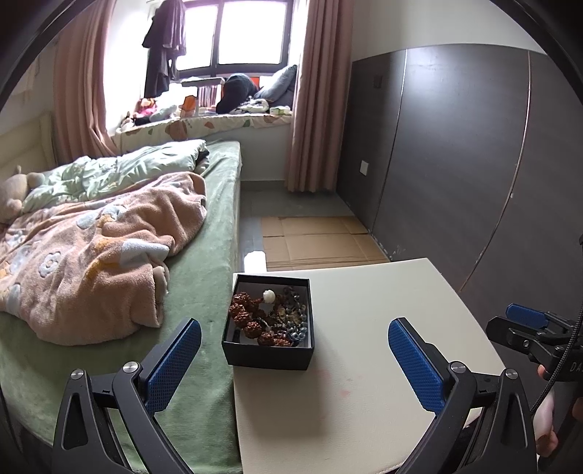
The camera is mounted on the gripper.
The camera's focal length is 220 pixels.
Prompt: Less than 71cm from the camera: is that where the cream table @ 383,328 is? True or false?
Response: True.

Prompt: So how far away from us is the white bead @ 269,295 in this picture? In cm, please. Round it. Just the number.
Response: 29

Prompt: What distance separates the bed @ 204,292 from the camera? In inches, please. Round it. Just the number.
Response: 14

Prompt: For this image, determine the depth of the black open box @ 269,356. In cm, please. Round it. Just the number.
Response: 24

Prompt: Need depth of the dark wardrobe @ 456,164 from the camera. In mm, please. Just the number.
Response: 650

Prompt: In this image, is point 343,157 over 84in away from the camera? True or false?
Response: False.

